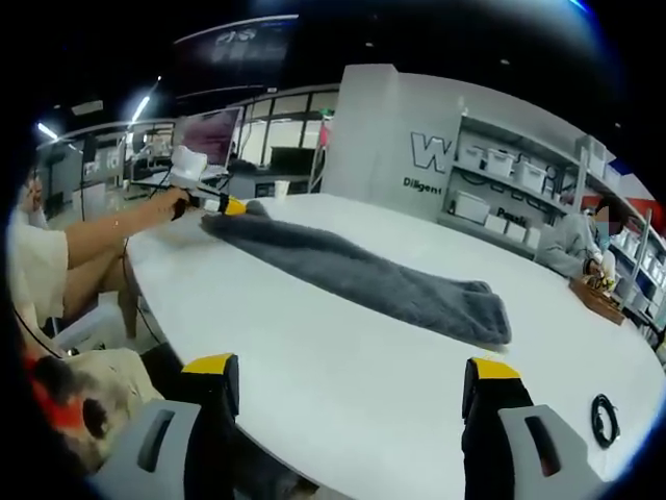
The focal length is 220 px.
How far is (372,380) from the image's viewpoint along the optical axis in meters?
0.199

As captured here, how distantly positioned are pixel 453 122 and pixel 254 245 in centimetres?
281.6

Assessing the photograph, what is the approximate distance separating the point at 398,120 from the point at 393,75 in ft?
2.299

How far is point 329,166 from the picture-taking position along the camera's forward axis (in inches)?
113.07

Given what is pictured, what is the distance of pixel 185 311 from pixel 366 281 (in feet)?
0.944

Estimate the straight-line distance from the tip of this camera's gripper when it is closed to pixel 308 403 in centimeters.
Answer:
9.1

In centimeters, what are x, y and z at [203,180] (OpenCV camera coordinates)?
(-44.0, -24.7, 55.7)

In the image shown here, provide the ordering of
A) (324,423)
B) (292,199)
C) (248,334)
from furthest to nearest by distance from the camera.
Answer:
1. (292,199)
2. (248,334)
3. (324,423)

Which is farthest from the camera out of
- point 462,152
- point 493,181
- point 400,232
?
point 493,181

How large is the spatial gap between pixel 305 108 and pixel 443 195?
2905 mm

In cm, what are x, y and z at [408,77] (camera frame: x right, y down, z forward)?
(86.3, -243.6, 211.1)

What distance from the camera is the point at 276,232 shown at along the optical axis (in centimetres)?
43.4

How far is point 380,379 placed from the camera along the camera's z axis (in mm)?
201

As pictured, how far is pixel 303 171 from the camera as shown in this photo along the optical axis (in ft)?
10.204

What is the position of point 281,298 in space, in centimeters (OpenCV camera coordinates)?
(-8.9, 5.6, 30.2)

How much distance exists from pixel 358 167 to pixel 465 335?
110.41 inches

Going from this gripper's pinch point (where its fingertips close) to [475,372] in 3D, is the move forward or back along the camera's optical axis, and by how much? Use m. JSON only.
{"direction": "back", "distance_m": 0.045}

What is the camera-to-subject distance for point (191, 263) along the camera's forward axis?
1.093 feet

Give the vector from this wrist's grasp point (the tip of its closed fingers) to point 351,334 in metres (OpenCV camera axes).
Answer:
(-0.002, 0.038, 0.133)

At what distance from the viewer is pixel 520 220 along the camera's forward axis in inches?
79.49

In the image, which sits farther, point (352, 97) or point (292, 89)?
point (292, 89)

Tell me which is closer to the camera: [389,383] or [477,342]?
[389,383]

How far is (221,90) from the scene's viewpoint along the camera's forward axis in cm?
51.0

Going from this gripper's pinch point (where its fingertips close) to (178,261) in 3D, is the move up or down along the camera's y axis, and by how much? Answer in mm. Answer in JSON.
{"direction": "up", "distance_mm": 51}

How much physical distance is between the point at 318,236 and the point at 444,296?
0.268 m

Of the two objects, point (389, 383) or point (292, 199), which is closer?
point (389, 383)

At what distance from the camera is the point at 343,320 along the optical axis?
11.21 inches
